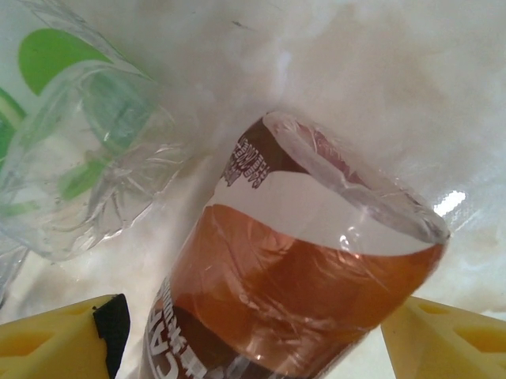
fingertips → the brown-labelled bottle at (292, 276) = 4 cm
